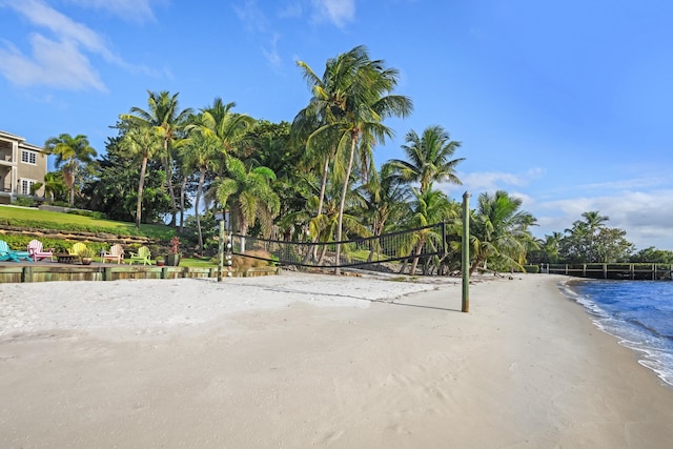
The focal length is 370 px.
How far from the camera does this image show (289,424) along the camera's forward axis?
250cm

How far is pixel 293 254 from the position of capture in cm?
1967

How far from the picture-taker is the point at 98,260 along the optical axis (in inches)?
698

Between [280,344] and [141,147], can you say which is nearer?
[280,344]

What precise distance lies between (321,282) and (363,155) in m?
9.62

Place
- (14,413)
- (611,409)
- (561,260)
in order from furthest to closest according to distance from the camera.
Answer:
(561,260)
(611,409)
(14,413)

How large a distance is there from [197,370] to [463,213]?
5.81 metres

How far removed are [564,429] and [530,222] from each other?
95.2 feet

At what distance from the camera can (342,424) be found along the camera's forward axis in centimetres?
253

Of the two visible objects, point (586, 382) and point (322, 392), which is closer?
point (322, 392)

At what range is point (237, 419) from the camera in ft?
8.28

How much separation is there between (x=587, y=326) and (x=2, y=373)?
9139 mm

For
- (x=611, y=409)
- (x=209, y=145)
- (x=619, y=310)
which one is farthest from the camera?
(x=209, y=145)

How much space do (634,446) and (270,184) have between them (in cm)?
2288

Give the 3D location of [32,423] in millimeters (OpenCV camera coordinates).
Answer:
(-1932, 1262, 2359)

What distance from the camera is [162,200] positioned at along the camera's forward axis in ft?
115

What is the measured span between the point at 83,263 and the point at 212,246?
11711mm

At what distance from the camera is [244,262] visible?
15.5 m

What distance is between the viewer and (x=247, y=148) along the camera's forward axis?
94.7 ft

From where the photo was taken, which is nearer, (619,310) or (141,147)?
(619,310)

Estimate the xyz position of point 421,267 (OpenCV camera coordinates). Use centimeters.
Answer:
(706, 359, 3098)

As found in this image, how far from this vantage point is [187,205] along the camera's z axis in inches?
1537

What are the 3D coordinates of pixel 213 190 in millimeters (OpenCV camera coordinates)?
(-7426, -2040, 22531)
